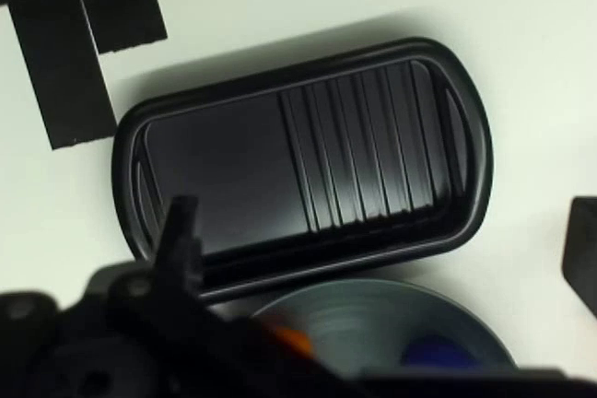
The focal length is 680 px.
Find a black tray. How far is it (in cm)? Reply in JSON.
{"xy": [326, 150], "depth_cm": 47.5}
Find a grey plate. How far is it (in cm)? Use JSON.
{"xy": [363, 316], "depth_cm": 50.4}
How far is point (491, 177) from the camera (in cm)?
45.9
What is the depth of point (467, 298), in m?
0.509
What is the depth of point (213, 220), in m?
0.489
